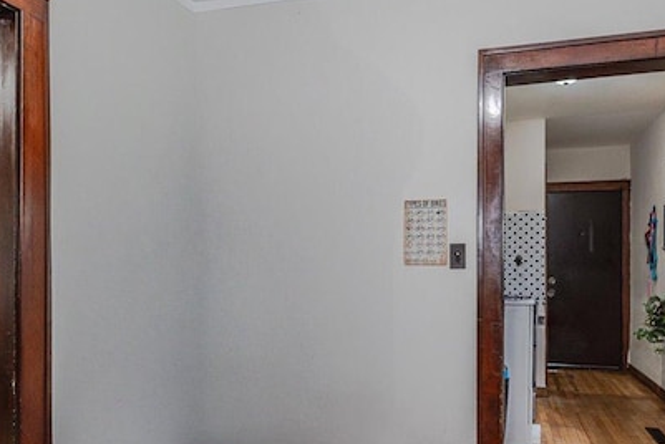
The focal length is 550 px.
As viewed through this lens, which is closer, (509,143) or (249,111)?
(249,111)

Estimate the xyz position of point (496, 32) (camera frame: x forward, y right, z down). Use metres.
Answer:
(2.40, 0.71, -0.82)

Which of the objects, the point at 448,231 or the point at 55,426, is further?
the point at 448,231

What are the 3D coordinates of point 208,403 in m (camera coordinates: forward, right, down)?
(2.75, -0.63, 0.92)

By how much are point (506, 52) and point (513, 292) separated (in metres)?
2.31

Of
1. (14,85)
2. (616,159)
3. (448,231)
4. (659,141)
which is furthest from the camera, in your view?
(616,159)

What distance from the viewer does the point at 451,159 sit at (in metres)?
2.42

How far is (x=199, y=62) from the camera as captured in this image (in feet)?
9.40

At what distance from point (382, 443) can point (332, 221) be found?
1056mm

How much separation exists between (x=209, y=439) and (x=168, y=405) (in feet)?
1.13

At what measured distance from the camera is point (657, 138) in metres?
4.88

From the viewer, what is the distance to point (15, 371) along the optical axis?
5.86 feet

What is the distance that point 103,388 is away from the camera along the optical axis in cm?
216

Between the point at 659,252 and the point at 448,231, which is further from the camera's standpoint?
the point at 659,252

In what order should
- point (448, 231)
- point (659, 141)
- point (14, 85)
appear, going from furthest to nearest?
1. point (659, 141)
2. point (448, 231)
3. point (14, 85)

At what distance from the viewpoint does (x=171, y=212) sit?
262 cm

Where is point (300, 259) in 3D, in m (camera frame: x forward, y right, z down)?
(2.63, -0.15, 0.18)

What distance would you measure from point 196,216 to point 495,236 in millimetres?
1455

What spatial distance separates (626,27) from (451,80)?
0.72m

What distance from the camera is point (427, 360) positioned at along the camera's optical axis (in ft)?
7.91

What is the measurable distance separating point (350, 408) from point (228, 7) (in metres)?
2.05

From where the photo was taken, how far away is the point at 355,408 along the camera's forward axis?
2.51 m

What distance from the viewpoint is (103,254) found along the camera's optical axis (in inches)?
86.3
